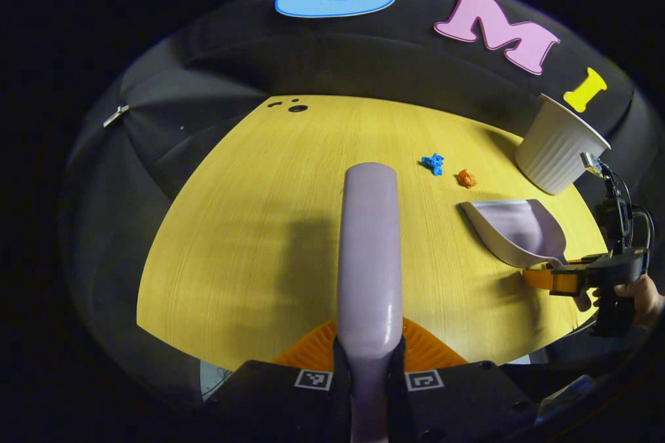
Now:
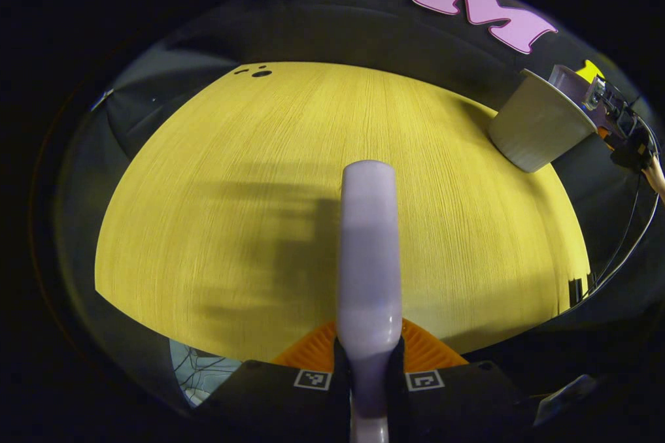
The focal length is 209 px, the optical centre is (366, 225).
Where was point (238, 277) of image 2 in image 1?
hidden
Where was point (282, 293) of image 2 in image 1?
hidden
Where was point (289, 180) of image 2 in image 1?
hidden
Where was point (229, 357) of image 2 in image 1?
hidden
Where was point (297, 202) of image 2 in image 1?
hidden
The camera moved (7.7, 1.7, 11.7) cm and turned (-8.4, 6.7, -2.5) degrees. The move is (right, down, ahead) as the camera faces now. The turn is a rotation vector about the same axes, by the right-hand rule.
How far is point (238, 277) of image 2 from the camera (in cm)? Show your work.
In image 1: hidden, so can't triangulate
Depth ~ 18.5 cm
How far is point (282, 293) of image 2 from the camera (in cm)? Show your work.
In image 1: hidden, so can't triangulate
Depth ~ 18.9 cm
